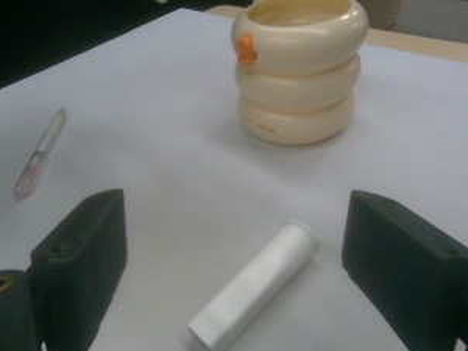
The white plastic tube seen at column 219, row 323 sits 7 inches from the camera.
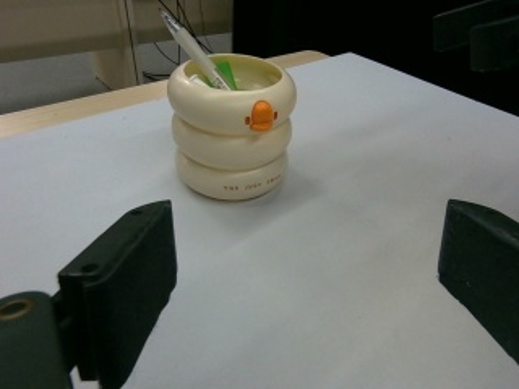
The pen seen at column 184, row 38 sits 10 inches from the camera.
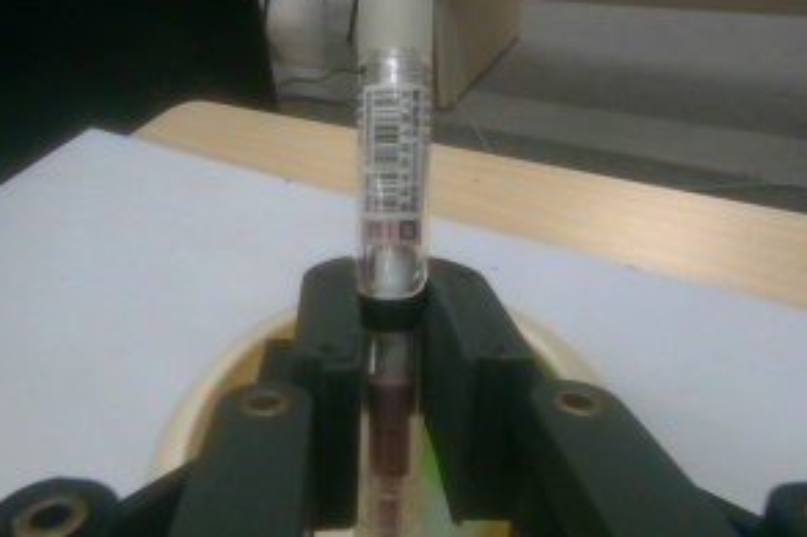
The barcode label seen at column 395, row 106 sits 3 inches from the camera.
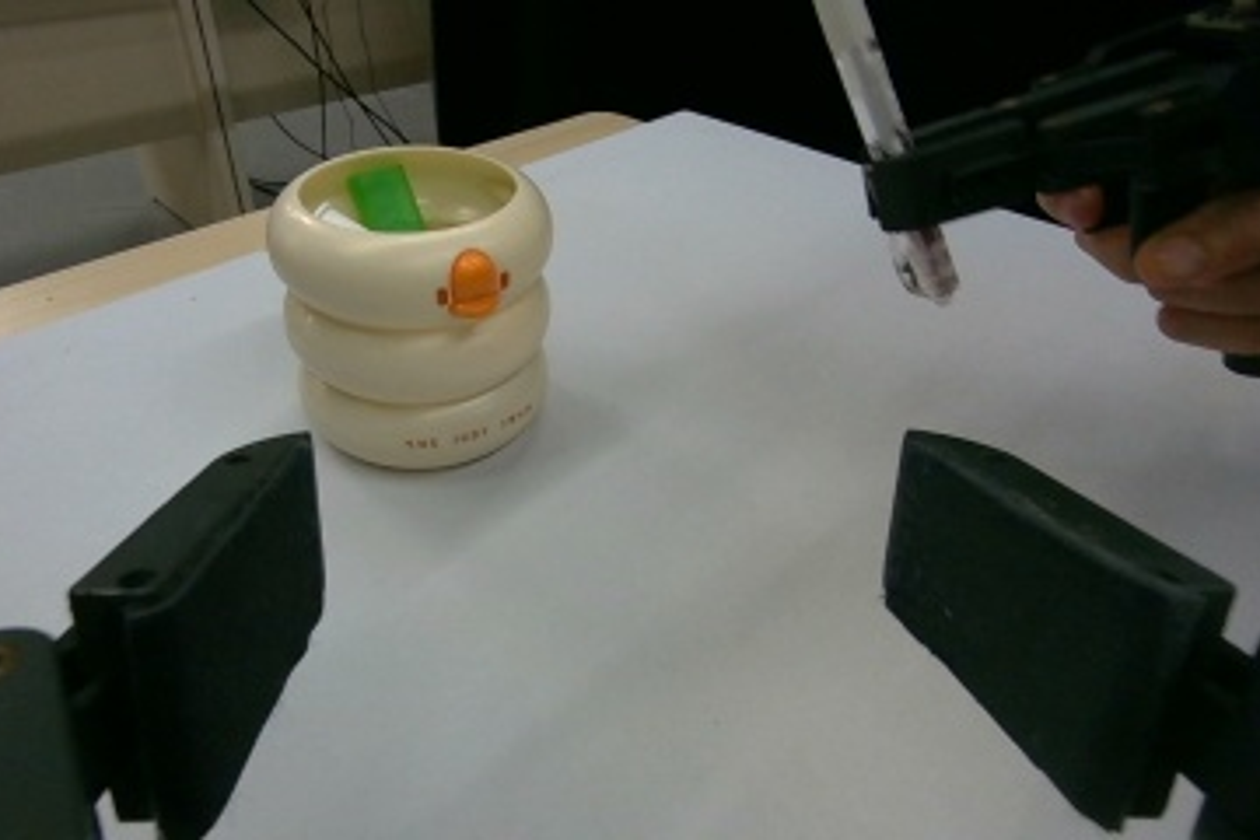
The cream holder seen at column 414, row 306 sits 10 inches from the camera.
